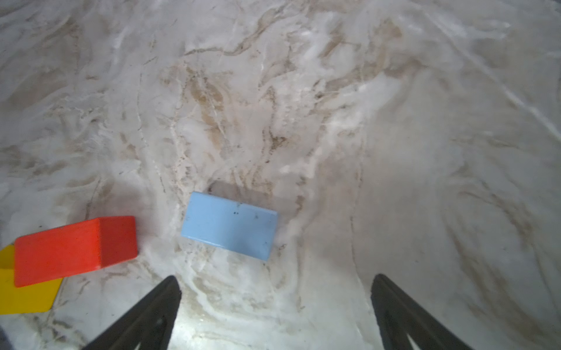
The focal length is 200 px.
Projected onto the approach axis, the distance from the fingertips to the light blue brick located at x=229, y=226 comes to 39 millimetres.
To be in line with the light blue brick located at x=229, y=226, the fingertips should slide 29 millimetres left.
